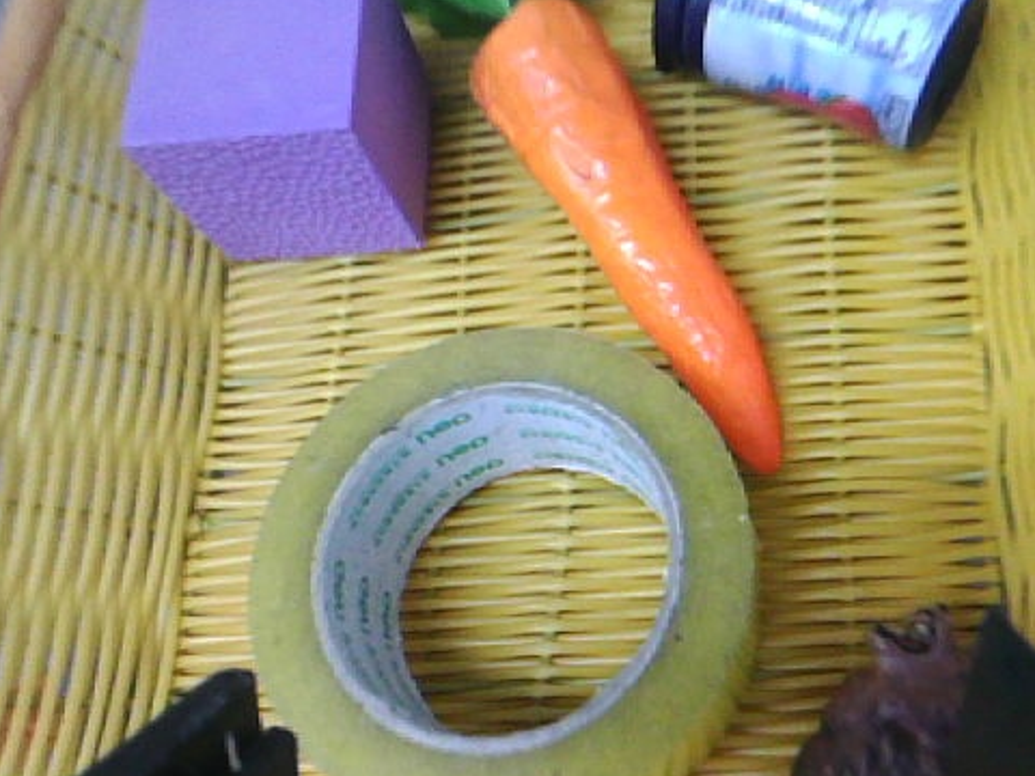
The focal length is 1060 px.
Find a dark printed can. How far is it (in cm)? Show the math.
Location: (859, 39)
Edges: (655, 4), (969, 61)
Size in pixels = √((969 − 655)² + (61 − 4)²) = 319 px
True size ≈ 8.5 cm
Distance = focal length × true size / size in pixels = 1060 × 8.5 / 319 = 28.2 cm
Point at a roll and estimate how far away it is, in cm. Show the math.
Location: (477, 408)
Edges: (251, 580), (755, 580)
Size in pixels = 755 − 251 = 504 px
True size ≈ 11.1 cm
Distance = focal length × true size / size in pixels = 1060 × 11.1 / 504 = 23.3 cm
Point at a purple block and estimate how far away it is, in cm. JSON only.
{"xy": [281, 104], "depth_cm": 25.9}
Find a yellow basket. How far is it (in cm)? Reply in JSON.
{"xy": [1003, 311], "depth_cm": 27.3}
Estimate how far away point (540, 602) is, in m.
0.277
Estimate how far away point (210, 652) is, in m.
0.284
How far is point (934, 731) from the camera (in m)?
0.220
